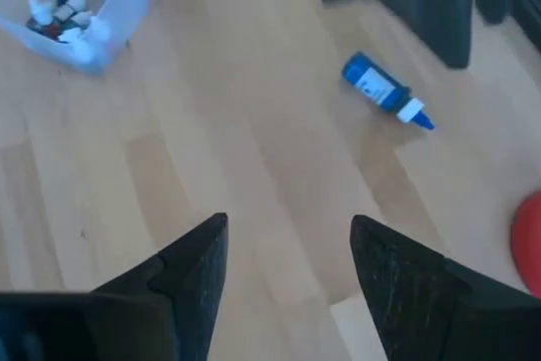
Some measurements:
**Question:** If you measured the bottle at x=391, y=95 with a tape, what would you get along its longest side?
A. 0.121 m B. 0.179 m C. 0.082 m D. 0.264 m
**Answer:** A. 0.121 m

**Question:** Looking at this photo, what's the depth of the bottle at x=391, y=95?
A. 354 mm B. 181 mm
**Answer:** A. 354 mm

